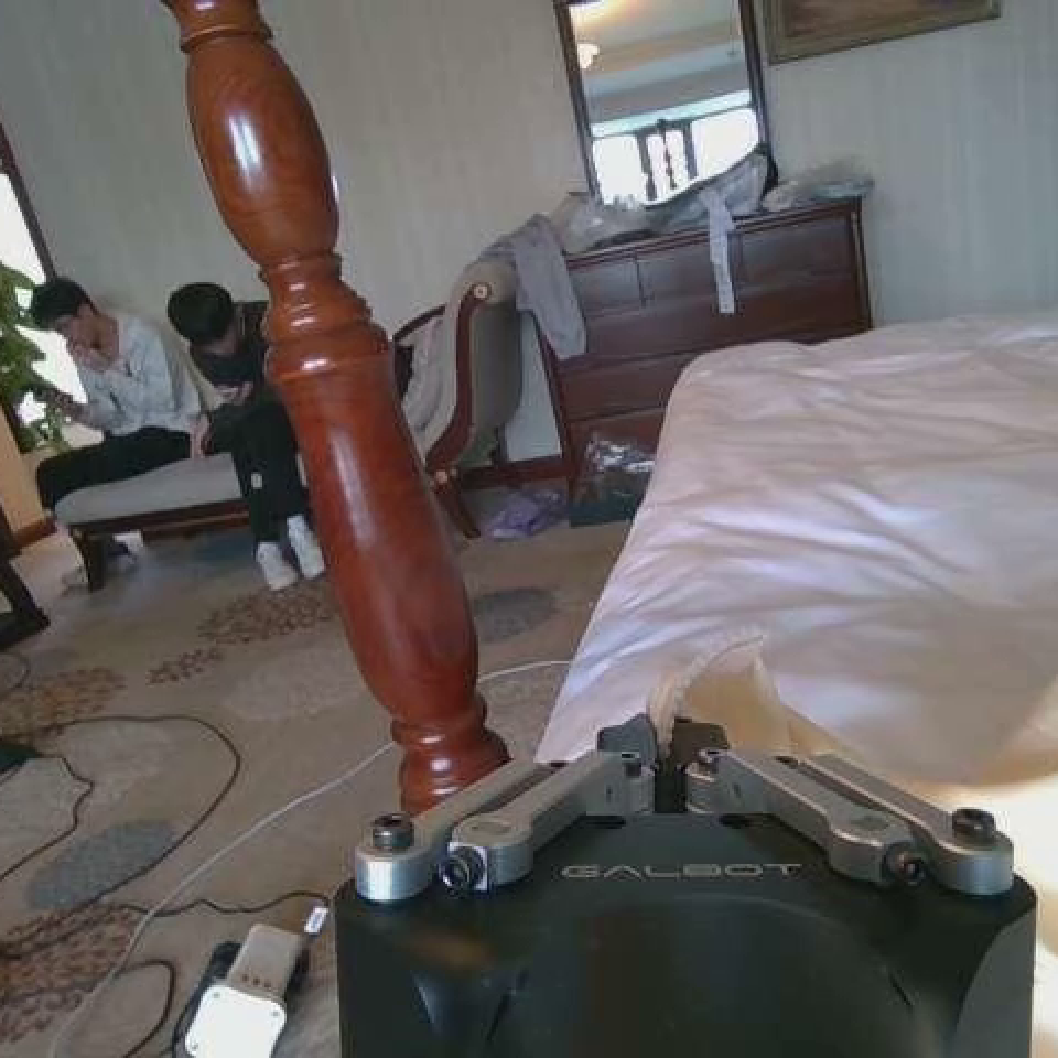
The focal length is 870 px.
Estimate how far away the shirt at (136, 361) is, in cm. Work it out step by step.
Actual span: about 44.0 cm
Opposite edges: (134, 319), (141, 429)
Span in the image = sqrt((141 - 134)^2 + (429 - 319)^2) = 110 px
Distance from the camera = focal length * actual span / span in the image = 870 * 44.0 / 110 = 348.0 cm
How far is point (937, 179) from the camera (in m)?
3.220
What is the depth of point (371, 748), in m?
1.787
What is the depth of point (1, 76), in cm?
350.5
